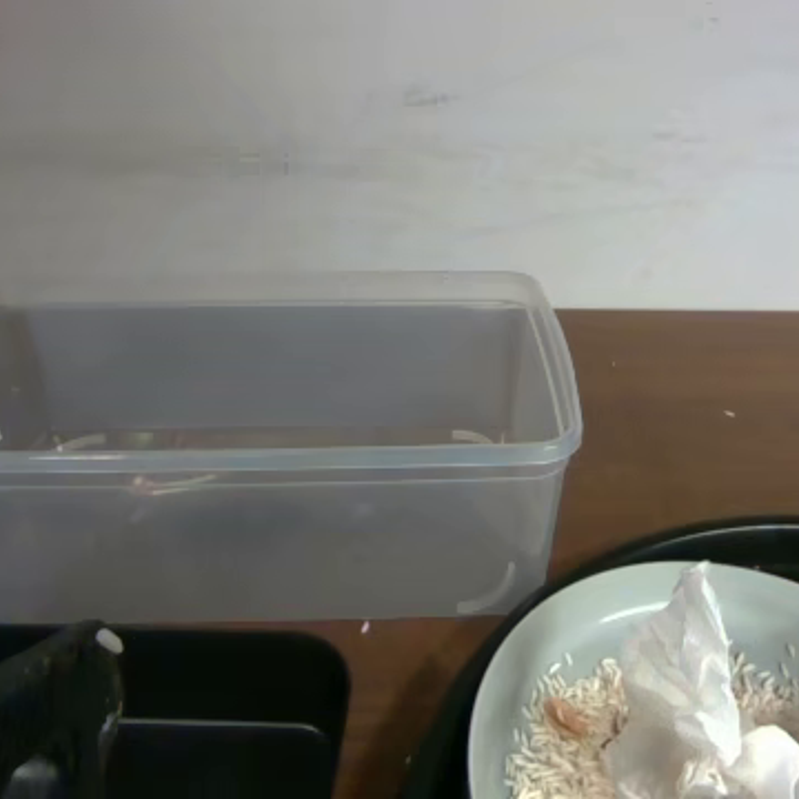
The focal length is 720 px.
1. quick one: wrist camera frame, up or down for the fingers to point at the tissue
Down.
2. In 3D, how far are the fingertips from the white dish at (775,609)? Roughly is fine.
10 inches.
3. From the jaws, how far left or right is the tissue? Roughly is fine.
3 inches to the right.
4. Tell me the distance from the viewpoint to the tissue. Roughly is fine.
9 inches.
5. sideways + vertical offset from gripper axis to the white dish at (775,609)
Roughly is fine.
5 inches to the right, 6 inches down.
